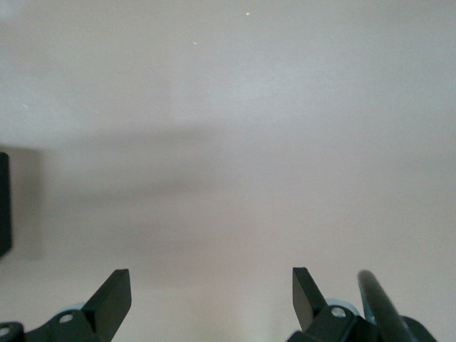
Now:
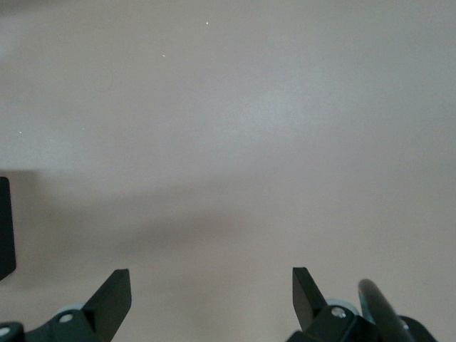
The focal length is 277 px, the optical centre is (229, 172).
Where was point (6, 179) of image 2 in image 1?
[6, 155]
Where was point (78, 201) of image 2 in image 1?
[83, 188]
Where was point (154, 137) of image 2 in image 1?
[174, 133]
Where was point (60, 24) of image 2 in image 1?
out of view
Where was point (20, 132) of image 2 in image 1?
[25, 106]
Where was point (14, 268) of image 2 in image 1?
[8, 249]
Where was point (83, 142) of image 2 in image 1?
[95, 127]
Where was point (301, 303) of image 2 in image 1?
on the gripper
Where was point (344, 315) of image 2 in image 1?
on the gripper
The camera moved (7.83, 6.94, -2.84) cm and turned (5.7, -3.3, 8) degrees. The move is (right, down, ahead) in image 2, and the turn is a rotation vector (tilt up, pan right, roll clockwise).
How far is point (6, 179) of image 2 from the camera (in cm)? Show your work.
Same point in image 1: (6, 155)
Lens distortion: small
Corrected for the turn = (6, 155) rotated by (-5.7, 3.3, -8) degrees = (32, 212)
Shift in y = 212 − 179 = 33 px
Pixels from centre = 212 − 172 = 40 px
Depth = (focal length × move down − pixels from centre × move ahead) / shift = (277 × 6.94 − 40 × (-2.84)) / 33 = (1922.38 − (-113.6)) / 33 = 2035.98 / 33 = 61.7 cm
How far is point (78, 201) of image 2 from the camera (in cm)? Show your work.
Same point in image 1: (83, 188)
Lens distortion: small
Corrected for the turn = (83, 188) rotated by (-5.7, 3.3, -8) degrees = (106, 234)
Shift in y = 234 − 201 = 33 px
Pixels from centre = 234 − 172 = 62 px
Depth = (focal length × move down − pixels from centre × move ahead) / shift = (277 × 6.94 − 62 × (-2.84)) / 33 = (1922.38 − (-176.08)) / 33 = 2098.46 / 33 = 63.6 cm
